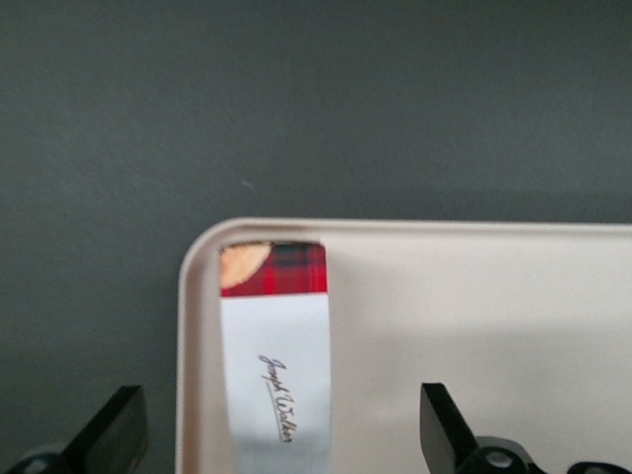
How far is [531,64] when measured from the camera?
247mm

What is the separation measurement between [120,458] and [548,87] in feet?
0.84

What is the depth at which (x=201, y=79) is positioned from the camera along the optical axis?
0.24 m

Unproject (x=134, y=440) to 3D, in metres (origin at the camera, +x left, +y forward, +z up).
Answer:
(0.054, 0.139, -0.060)

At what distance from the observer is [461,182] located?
0.794ft

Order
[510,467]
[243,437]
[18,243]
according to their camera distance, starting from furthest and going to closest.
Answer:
1. [18,243]
2. [243,437]
3. [510,467]

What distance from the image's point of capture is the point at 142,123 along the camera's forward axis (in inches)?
9.32

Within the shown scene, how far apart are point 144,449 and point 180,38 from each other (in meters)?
0.19

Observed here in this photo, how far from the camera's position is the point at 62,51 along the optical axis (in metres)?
0.23

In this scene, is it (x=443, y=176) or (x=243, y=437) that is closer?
(x=243, y=437)

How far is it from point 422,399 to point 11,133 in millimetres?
227

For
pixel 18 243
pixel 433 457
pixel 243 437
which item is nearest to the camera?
pixel 433 457

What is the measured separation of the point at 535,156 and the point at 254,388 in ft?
0.60

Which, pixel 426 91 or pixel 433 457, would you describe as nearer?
pixel 433 457

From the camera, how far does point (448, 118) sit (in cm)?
24.4

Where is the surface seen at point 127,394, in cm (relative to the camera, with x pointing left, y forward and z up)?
(5.6, 13.8, -4.7)

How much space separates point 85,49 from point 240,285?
156 millimetres

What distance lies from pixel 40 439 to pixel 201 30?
21.5cm

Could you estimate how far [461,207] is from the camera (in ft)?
0.79

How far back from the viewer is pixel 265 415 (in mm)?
171

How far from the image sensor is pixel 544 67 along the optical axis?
0.25 m

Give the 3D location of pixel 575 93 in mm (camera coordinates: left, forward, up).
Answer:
(-137, 248, 76)
